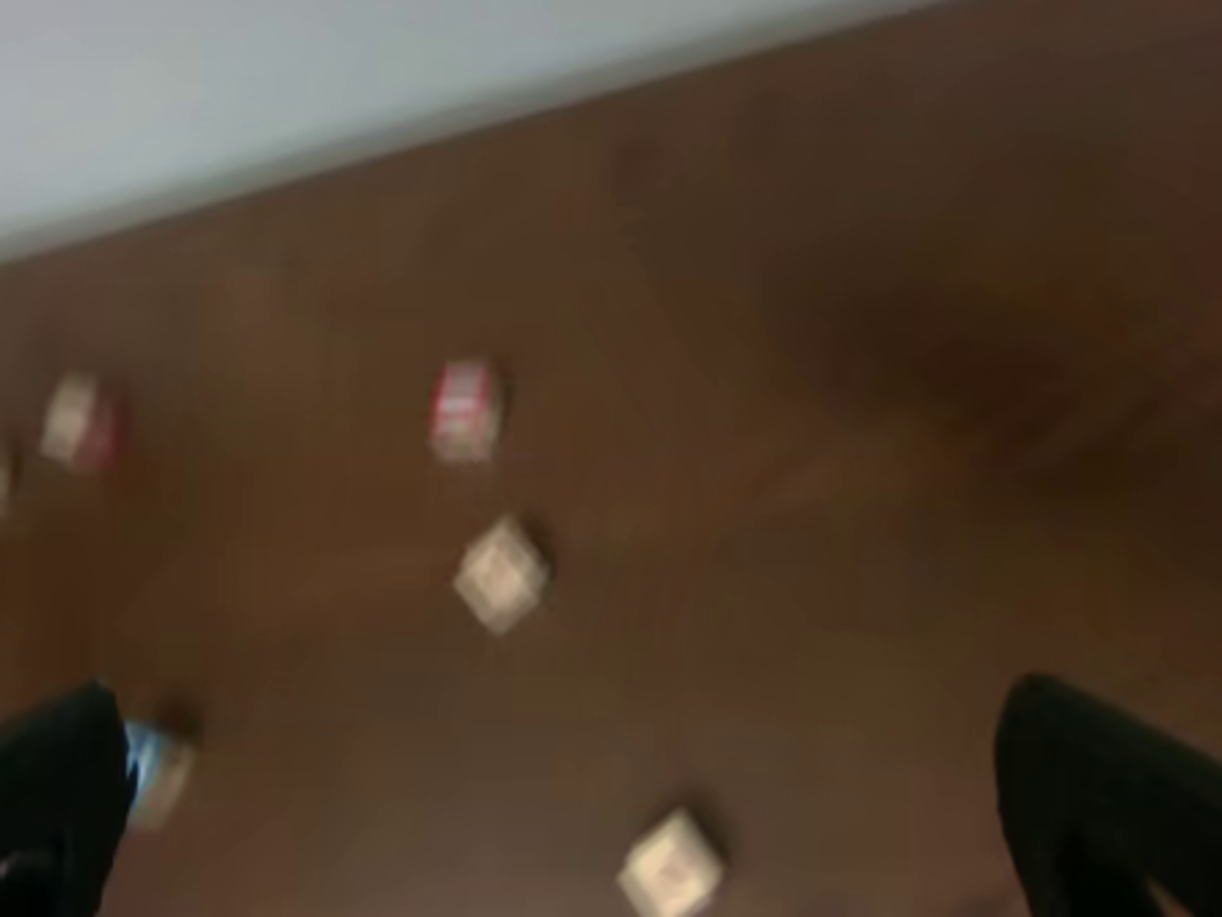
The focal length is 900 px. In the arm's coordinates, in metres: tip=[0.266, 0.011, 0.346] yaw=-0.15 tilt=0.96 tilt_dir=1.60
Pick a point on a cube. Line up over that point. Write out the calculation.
Cube: at (466, 397)
Where the gripper would land: (752, 872)
Offset right in the picture ≈ -0.139 m
Offset up in the picture ≈ 0.251 m
Picture right, in the arm's axes = (cos(yaw), sin(yaw)) = (cos(-0.15), sin(-0.15)) = (0.989, -0.149)
Picture up, in the arm's axes = (-sin(yaw), cos(yaw)) = (0.149, 0.989)
Move = offset right × picture right + offset up × picture up = -0.139 × (0.989, -0.149) + 0.251 × (0.149, 0.989) = (-0.100, 0.269) m
Target = tip + move = (0.266, 0.011) + (-0.100, 0.269) = (0.166, 0.280) m
Length of the move = √((-0.100)² + 0.269²) = 0.287 m
Lined up to begin with (within 0.02 m)? 0.287 ≥ 0.02, so no
